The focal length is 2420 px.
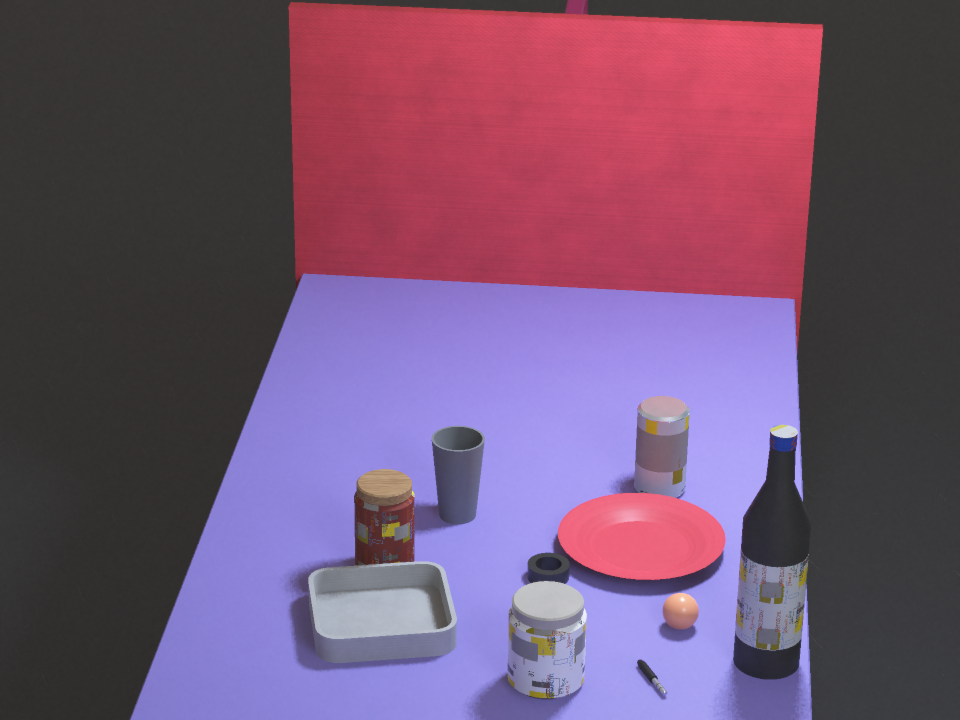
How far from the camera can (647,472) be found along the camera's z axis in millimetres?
3085

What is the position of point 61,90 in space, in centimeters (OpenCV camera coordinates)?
(-107.2, -69.1, 619.5)

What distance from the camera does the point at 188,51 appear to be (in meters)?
6.465

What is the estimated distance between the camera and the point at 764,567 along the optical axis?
8.801ft

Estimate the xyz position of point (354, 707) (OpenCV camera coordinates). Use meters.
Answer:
(-0.140, 0.387, 2.690)

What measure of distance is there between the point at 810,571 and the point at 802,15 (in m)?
2.955

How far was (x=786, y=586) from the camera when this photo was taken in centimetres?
269.2

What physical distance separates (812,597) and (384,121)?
1.154 m

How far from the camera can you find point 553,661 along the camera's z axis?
105.42 inches

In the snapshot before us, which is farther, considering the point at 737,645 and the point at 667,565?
the point at 667,565

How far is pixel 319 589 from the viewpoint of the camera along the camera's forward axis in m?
2.889

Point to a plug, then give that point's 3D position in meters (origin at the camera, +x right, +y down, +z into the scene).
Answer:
[651,676], at (0.194, 0.358, 2.734)

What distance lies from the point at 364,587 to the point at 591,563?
0.911 feet

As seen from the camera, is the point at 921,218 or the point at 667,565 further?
the point at 921,218

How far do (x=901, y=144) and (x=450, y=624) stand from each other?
11.237 feet

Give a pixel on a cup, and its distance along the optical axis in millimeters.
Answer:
(457, 472), 3002 millimeters

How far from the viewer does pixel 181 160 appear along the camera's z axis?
5.786 metres

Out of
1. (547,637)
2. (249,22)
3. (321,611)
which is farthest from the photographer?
(249,22)

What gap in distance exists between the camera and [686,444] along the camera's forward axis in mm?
3082
